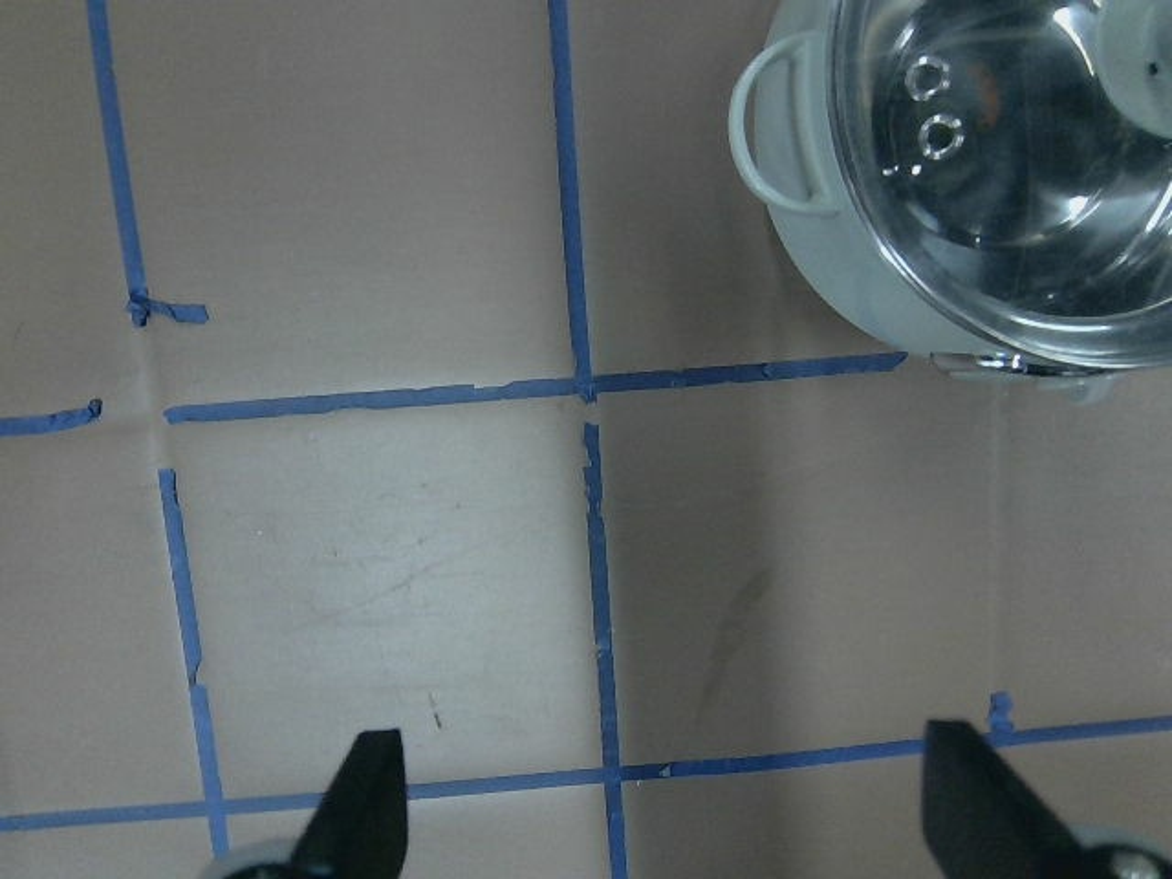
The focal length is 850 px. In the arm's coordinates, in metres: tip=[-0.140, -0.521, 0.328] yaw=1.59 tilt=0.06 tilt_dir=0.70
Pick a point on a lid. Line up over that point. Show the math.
Lid: pixel (1011, 184)
Going straight down, the gripper lands at: (593, 457)
Error right in the image ≈ 0.208 m
Error up in the image ≈ 0.145 m
Image right, in the arm's axes = (cos(yaw), sin(yaw)) = (cos(1.59), sin(1.59)) = (-0.019, 1.000)
Image up, in the arm's axes = (-sin(yaw), cos(yaw)) = (-1.000, -0.019)
Move = error right × image right + error up × image up = 0.208 × (-0.019, 1.000) + 0.145 × (-1.000, -0.019) = (-0.149, 0.205) m
Target = tip + move = (-0.140, -0.521) + (-0.149, 0.205) = (-0.289, -0.316) m
Length of the move = √((-0.149)² + 0.205²) = 0.253 m
Already lined up (within 0.02 m)? 0.253 ≥ 0.02, so no
